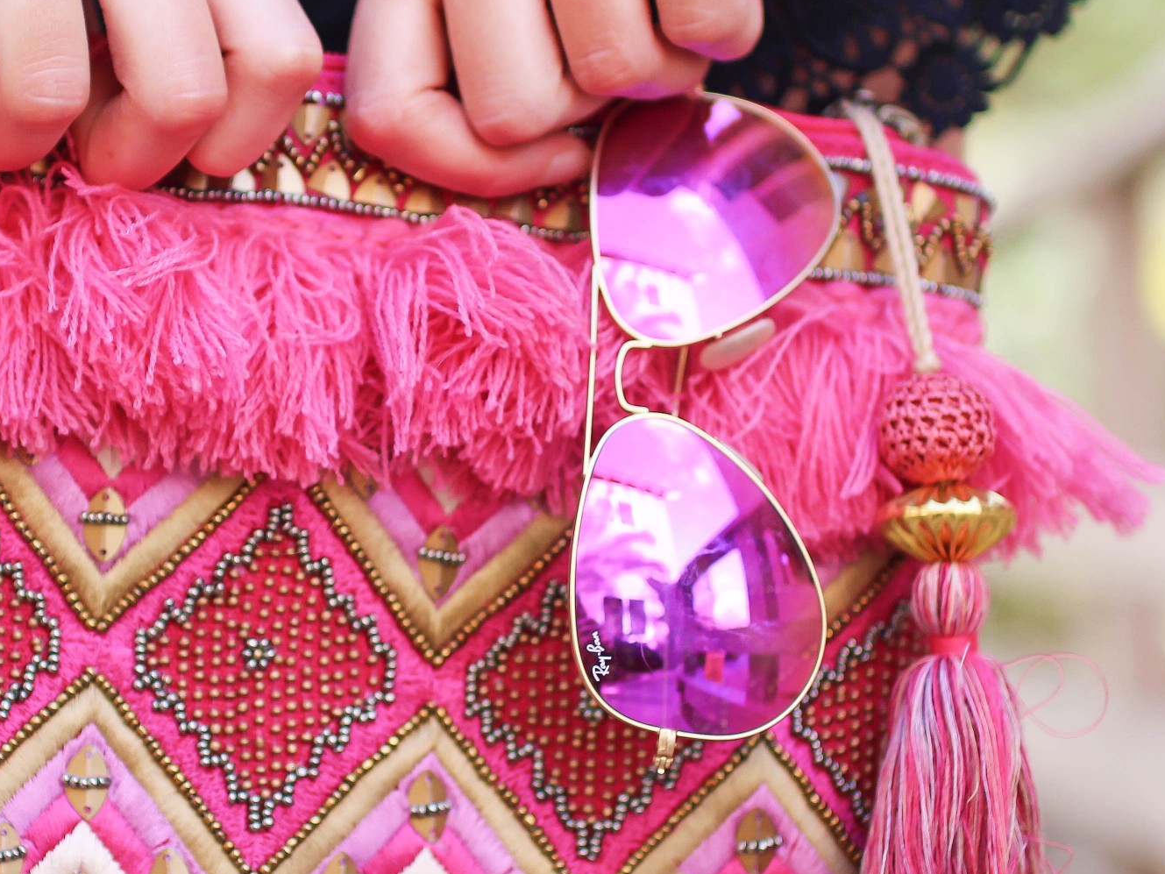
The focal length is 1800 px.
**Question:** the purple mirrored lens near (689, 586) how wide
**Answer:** About 66 millimeters.

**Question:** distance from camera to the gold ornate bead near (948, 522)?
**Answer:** About 360 millimeters.

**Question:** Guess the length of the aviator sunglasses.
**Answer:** About 131 millimeters.

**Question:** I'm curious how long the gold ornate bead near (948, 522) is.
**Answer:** About 26 millimeters.

